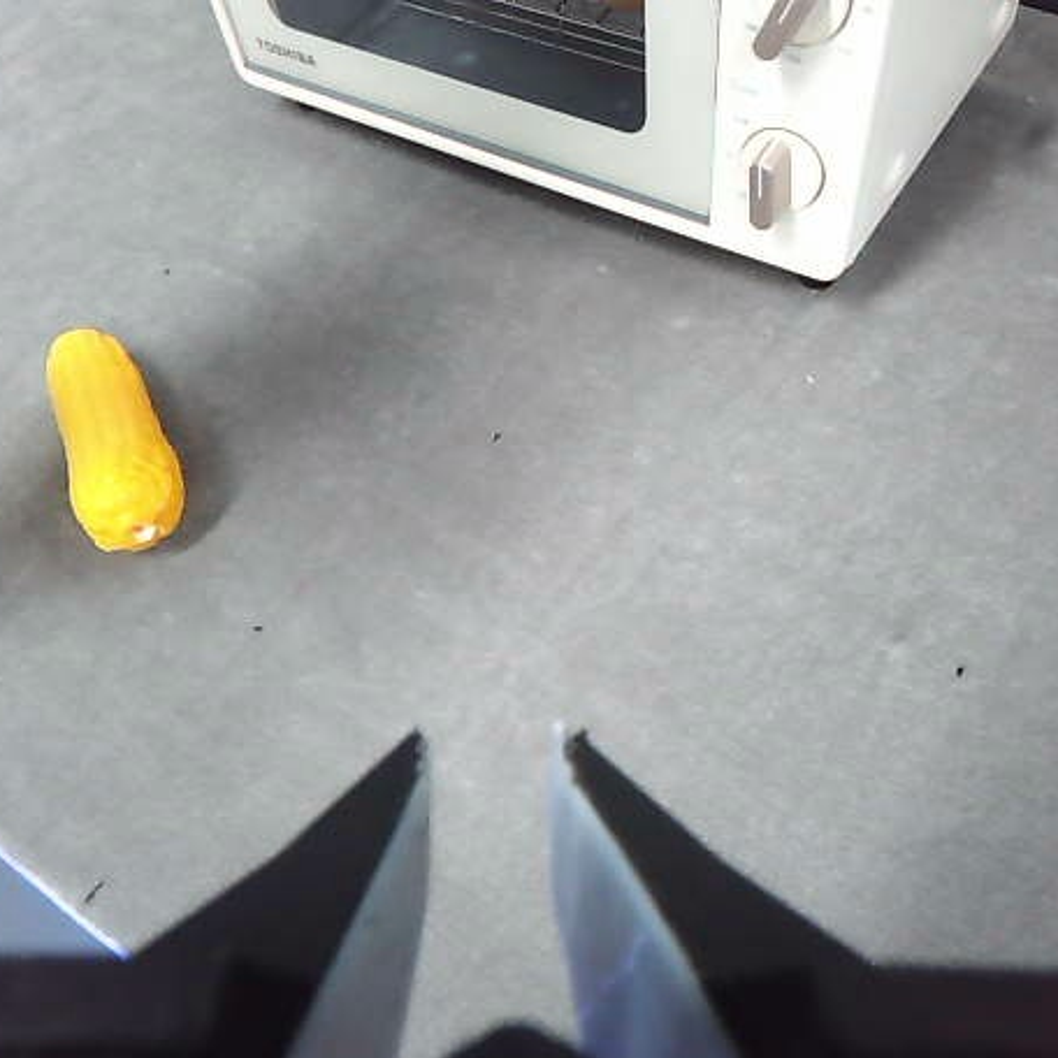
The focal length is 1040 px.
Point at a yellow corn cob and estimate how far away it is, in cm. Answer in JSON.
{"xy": [117, 439], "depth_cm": 44.6}
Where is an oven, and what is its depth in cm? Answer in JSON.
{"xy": [671, 96], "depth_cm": 43.4}
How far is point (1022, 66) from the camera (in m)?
0.563
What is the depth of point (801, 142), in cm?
41.1
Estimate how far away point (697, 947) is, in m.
0.081
